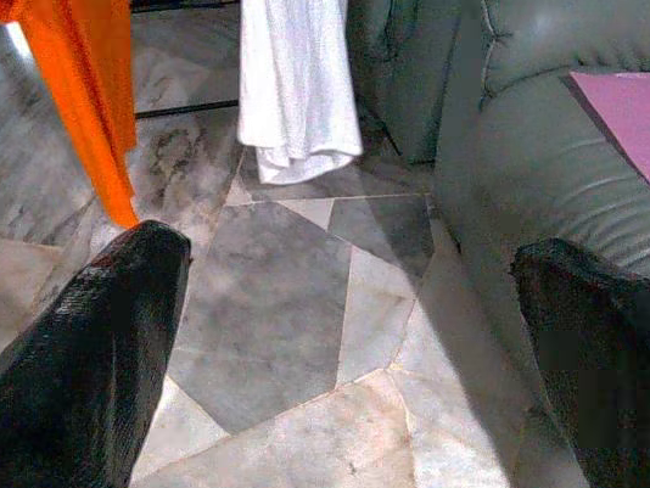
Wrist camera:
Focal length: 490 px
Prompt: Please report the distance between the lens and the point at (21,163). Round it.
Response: It's roughly 1.13 m from the lens.

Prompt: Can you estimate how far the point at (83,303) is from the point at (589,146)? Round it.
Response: Just about 0.64 m.

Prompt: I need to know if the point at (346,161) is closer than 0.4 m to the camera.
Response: no

